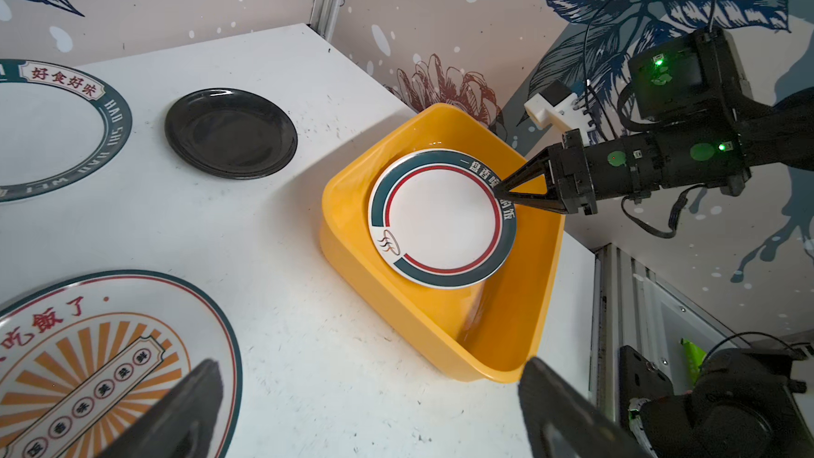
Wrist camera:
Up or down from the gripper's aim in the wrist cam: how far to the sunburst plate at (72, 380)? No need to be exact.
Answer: 117 mm down.
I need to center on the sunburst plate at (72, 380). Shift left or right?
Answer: Left.
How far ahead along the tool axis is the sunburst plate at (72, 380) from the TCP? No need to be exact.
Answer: Approximately 80 mm.
